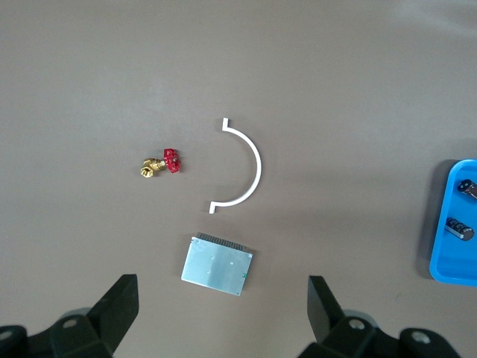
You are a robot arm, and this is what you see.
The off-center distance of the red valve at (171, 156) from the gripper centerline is 0.127 m left.
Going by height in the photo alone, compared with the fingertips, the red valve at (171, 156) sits higher.
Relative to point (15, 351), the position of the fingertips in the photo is higher.
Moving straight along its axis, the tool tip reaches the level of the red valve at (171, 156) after 0.416 m.
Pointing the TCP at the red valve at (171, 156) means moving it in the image up.
